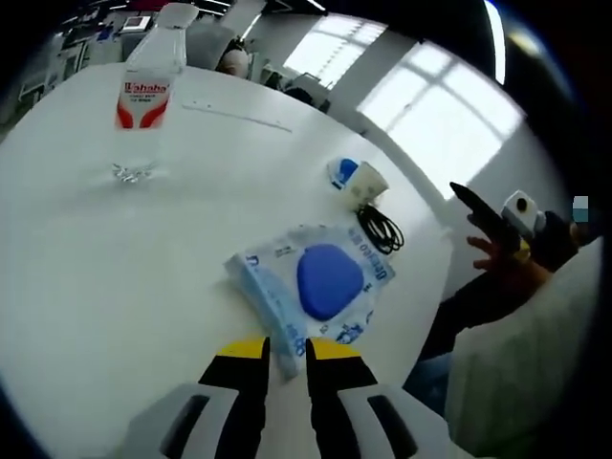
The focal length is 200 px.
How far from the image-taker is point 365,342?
0.638 feet

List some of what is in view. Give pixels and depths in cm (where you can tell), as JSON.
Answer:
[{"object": "coiled black cable", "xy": [379, 227]}, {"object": "blue-and-white wipes pack", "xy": [316, 282], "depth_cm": 19.9}, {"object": "white table", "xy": [96, 268]}, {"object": "water bottle", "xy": [148, 86]}, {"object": "white adapter", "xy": [369, 182], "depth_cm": 34.5}]

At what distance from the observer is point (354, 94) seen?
7.655 feet

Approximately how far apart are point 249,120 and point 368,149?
608mm

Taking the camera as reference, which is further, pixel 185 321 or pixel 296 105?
pixel 296 105

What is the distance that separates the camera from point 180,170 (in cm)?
19.8

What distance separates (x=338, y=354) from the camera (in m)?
0.09

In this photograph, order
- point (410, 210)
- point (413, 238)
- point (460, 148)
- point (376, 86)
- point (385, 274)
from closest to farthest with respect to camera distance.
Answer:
1. point (385, 274)
2. point (413, 238)
3. point (410, 210)
4. point (460, 148)
5. point (376, 86)

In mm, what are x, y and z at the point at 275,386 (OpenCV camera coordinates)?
(-18, 114, 126)

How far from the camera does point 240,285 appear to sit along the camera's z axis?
153 millimetres

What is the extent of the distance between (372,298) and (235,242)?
176mm

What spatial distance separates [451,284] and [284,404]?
2.19m

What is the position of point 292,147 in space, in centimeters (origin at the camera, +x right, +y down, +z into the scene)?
(-1.4, -17.8, 37.3)

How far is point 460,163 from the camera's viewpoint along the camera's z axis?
1.58 m

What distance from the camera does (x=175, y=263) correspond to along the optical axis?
5.64 inches

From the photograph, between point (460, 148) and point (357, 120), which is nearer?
point (460, 148)

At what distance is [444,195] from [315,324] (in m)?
2.34

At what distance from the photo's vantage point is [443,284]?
424mm
